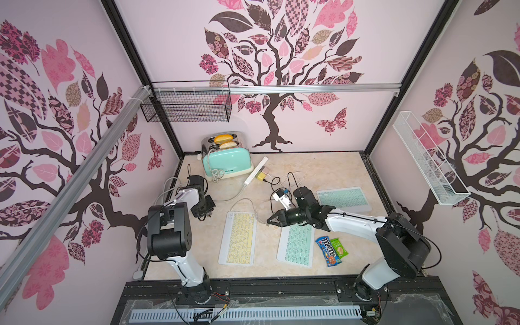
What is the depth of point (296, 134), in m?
1.19
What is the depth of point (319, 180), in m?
1.10
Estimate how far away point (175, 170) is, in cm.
121.6
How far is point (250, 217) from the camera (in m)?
0.95
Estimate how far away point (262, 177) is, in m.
1.09
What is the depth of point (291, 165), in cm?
116.7
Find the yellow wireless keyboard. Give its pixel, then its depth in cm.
(237, 246), 87.0 cm
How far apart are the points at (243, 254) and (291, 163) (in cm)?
58.7
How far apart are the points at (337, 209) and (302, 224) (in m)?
0.17
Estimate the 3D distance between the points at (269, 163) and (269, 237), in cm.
44.0
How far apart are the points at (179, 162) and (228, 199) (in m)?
0.47
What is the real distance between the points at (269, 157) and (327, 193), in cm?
40.0
